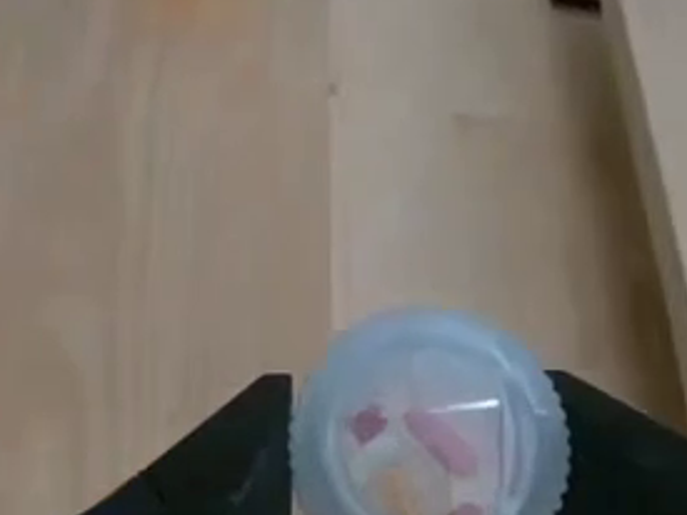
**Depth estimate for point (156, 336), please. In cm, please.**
25.1 cm

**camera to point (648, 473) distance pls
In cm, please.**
7.4 cm

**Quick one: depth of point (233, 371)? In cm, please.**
25.1 cm

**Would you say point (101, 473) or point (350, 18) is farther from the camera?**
point (350, 18)

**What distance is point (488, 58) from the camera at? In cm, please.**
33.5 cm

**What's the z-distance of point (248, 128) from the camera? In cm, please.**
29.4 cm

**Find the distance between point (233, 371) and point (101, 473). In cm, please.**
4.9 cm

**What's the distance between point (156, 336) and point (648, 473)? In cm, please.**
19.7 cm

